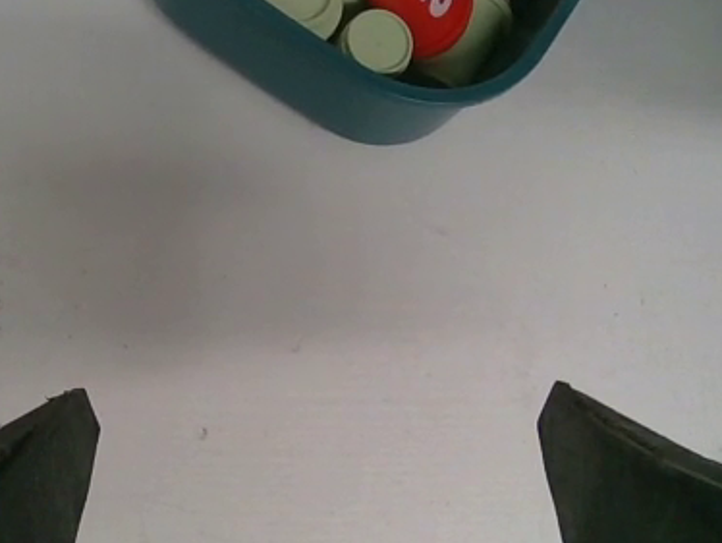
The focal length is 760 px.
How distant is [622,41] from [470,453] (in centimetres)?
19.9

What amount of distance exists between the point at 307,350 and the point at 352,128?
8.4cm

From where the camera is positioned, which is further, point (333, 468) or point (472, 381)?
point (472, 381)

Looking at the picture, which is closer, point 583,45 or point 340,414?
point 340,414

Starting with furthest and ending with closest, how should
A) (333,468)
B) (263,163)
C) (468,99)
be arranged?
(263,163), (333,468), (468,99)

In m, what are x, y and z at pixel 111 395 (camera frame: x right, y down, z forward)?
(-0.087, 0.043, 0.254)

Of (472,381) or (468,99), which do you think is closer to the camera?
(468,99)

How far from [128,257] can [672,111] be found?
0.247 m

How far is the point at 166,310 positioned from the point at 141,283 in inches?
0.53

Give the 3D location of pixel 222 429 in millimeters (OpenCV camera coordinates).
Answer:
(-49, 56, 263)

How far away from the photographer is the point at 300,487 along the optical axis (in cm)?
26.6

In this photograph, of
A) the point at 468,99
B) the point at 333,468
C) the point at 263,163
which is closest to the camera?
the point at 468,99

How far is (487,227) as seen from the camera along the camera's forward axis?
31.3 centimetres

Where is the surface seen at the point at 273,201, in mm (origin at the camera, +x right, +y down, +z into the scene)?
(-34, -26, 289)

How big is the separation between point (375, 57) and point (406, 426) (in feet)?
0.437

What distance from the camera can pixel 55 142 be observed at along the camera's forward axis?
27.0 centimetres

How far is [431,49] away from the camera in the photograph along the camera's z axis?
0.940 feet

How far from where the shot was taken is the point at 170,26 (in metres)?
0.294

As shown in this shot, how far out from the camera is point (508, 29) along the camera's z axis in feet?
1.003

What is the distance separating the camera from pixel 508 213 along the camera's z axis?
1.044 ft

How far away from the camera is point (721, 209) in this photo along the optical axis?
35.1cm

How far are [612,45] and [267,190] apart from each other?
175 millimetres

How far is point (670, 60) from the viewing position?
1.190 feet
